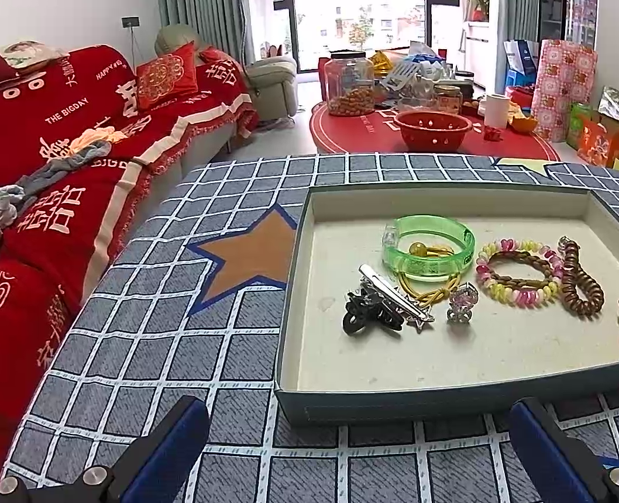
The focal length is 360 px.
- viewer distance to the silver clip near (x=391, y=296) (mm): 228
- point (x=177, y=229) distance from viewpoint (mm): 373
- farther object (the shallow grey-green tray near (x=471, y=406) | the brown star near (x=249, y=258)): brown star
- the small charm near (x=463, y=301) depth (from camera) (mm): 197
